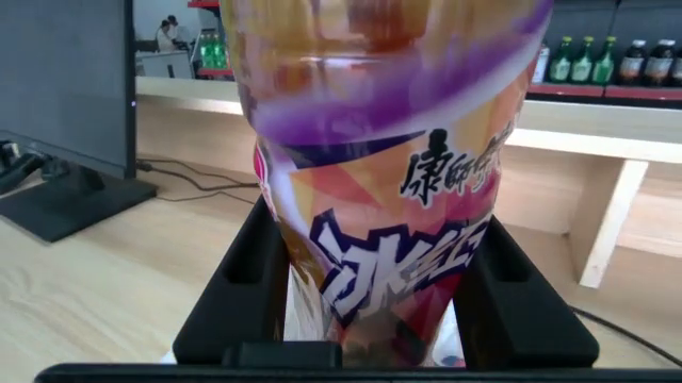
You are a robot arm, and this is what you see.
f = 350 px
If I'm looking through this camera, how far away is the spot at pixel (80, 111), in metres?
0.442 metres
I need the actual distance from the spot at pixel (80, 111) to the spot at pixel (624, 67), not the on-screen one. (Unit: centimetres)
187.3 centimetres
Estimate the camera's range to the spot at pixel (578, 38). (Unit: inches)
61.6 inches
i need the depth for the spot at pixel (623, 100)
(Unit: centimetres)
151.5 centimetres
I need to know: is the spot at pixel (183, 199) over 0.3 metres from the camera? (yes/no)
yes
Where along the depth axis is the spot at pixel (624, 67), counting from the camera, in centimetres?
145.1 centimetres
